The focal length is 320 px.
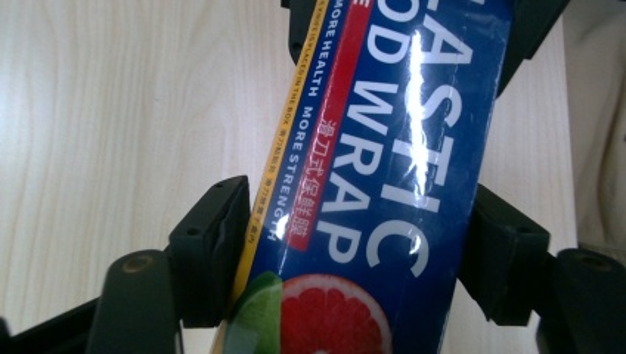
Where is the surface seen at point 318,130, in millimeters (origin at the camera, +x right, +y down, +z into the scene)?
(1, -11, 76)

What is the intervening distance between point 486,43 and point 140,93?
0.724ft

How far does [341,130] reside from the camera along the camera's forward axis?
0.075m

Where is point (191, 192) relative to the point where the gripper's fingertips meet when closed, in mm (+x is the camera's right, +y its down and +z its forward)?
(-91, 3, 101)

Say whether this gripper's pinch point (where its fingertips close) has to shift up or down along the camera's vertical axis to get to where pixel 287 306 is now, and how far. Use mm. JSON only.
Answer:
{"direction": "down", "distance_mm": 23}

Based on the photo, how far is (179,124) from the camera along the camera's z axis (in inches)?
8.66

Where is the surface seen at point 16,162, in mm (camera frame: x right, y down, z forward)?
(-205, -10, 220)

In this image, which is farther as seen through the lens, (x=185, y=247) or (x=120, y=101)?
(x=120, y=101)

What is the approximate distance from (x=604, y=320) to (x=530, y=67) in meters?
0.222

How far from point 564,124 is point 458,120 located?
19.5 centimetres

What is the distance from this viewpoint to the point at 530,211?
20.7cm

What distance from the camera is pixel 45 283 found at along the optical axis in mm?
211

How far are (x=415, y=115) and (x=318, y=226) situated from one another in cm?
3.4

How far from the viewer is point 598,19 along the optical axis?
26.0 centimetres

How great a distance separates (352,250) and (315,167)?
0.82 inches

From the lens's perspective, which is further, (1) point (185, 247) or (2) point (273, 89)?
(2) point (273, 89)

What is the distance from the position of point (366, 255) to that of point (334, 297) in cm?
1.2

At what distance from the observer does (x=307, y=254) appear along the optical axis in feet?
0.241

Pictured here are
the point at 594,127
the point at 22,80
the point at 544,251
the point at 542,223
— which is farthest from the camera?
the point at 594,127

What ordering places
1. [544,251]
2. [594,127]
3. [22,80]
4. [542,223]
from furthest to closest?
[594,127]
[22,80]
[542,223]
[544,251]

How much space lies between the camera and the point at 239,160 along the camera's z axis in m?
0.216

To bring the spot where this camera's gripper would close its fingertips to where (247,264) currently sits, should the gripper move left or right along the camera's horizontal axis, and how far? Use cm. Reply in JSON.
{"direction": "left", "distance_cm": 2.4}

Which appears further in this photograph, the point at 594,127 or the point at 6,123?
the point at 594,127

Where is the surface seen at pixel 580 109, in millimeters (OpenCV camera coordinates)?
(214, -54, 254)

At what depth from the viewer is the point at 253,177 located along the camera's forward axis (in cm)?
21.4

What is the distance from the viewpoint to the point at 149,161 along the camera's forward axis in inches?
8.57

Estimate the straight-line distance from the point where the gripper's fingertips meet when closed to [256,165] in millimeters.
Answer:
113
